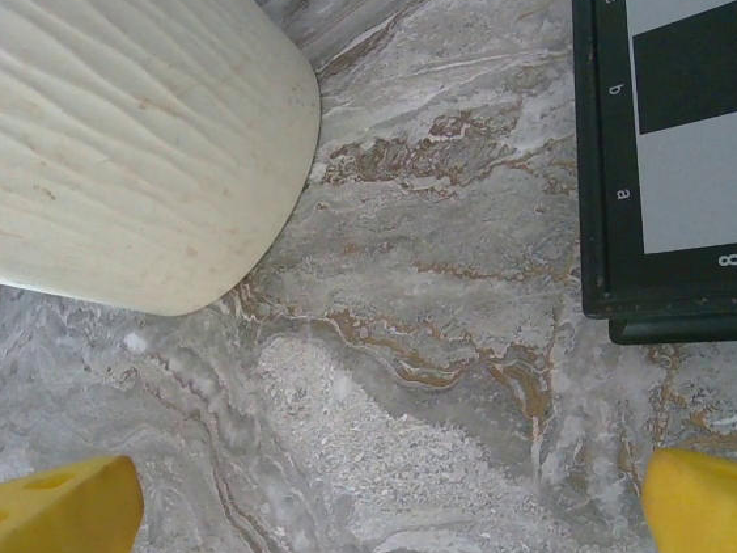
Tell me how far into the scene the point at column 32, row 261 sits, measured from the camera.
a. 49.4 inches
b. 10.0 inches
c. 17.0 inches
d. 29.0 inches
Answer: b
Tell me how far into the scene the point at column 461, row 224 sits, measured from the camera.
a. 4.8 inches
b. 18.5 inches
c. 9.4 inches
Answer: c
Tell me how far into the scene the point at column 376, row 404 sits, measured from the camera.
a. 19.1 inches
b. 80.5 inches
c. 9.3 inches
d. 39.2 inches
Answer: c
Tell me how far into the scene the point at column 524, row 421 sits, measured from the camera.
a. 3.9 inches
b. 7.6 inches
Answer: b
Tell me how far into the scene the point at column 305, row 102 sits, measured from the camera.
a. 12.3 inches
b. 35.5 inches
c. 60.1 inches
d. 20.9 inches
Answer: a
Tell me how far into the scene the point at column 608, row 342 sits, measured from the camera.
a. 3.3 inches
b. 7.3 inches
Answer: b
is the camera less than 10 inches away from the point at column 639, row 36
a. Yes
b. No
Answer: a
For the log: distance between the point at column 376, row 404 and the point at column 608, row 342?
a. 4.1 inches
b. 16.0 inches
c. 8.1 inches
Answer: a
